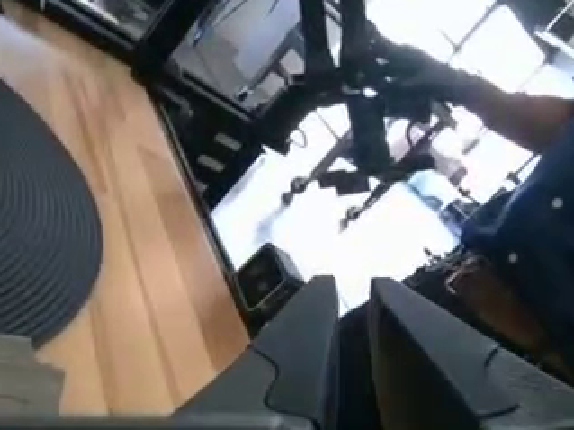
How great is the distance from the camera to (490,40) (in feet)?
13.24

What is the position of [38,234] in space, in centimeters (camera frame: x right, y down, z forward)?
(-13.6, 1.1, 32.6)

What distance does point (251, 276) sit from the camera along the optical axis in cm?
46.5

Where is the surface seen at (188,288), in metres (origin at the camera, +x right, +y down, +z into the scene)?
(-0.066, 0.049, 0.396)

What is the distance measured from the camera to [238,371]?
6.8 cm

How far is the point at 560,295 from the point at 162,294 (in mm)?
425

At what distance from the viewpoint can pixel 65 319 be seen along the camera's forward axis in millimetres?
294

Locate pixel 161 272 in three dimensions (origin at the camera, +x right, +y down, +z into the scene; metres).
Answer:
(-0.083, 0.038, 0.389)

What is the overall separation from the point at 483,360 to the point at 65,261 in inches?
11.55

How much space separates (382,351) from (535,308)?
58.2cm

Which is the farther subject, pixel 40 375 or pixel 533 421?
pixel 40 375

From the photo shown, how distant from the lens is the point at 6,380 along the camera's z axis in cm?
24.3

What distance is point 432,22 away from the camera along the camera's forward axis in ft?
13.00

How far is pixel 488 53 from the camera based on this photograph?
4.07 meters

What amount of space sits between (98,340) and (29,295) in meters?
0.04

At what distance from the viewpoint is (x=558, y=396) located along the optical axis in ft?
0.20

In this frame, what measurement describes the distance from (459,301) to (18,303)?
498 mm

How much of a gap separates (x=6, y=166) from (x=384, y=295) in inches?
12.56

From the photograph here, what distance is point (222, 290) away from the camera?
42.7cm
